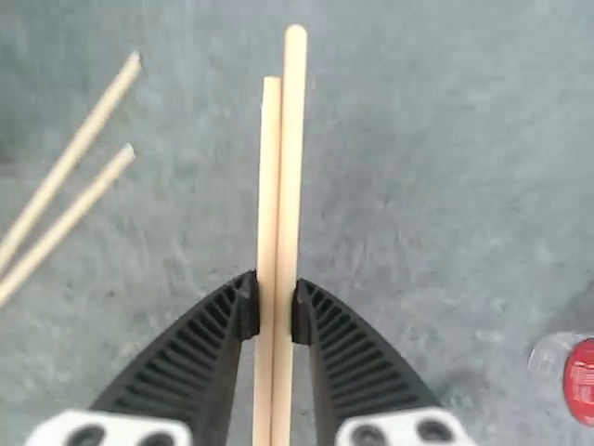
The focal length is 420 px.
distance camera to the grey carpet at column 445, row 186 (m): 0.322
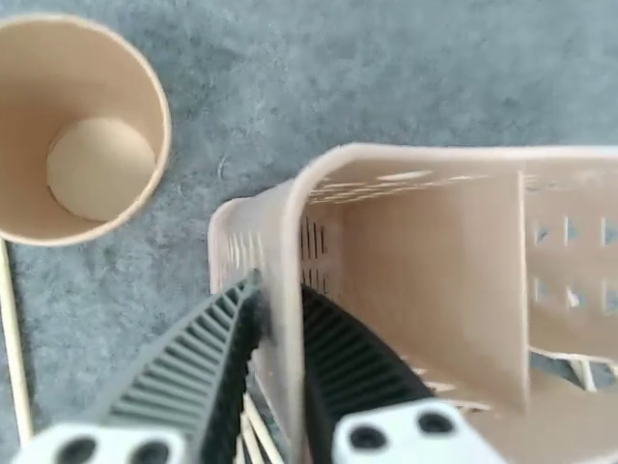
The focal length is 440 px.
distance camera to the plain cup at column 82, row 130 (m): 0.216
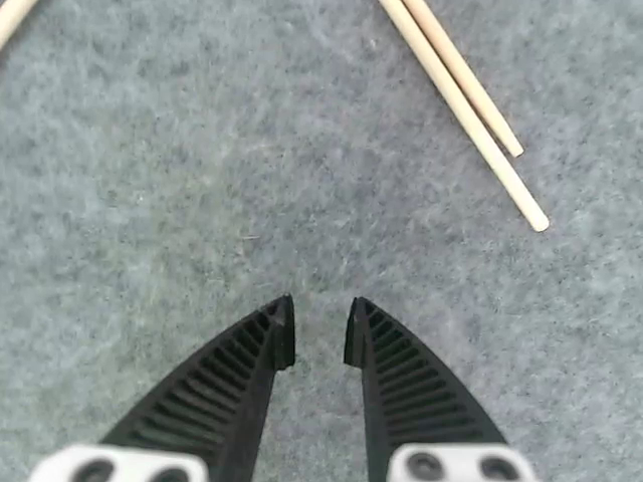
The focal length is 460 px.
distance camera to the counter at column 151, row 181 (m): 0.143
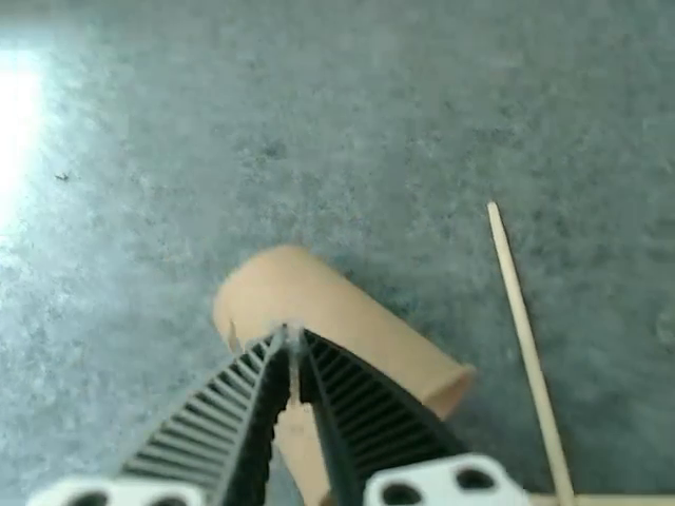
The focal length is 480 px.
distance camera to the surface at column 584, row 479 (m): 0.185
